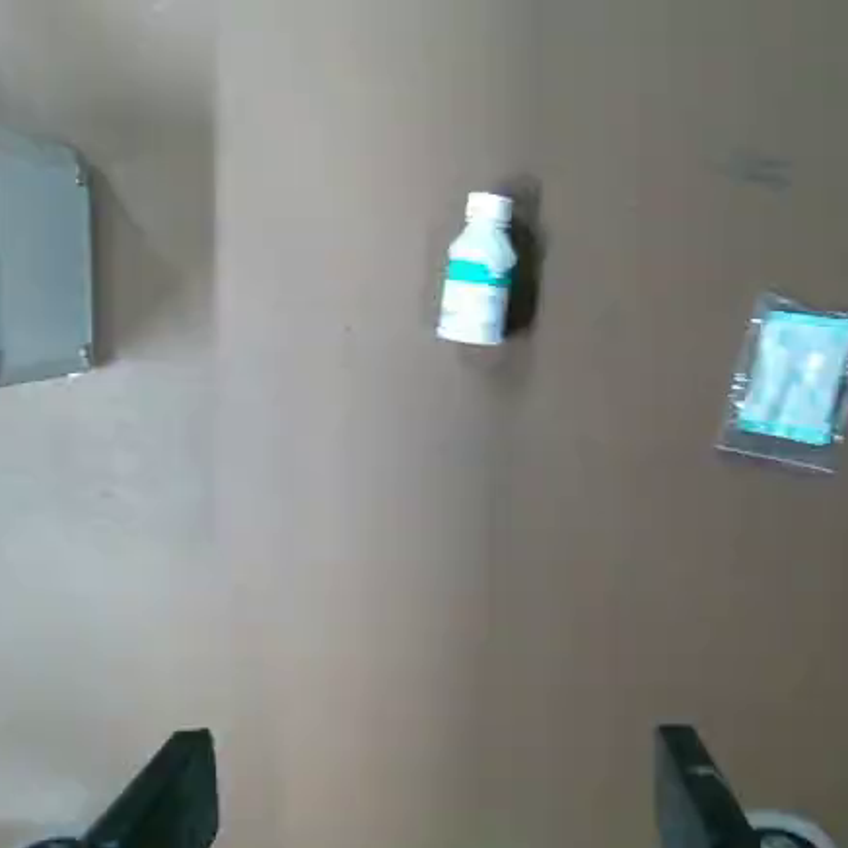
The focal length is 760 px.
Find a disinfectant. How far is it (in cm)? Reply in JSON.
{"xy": [483, 253], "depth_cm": 50.0}
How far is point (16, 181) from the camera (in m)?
0.465
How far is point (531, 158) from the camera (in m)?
0.524
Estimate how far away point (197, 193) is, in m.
0.546
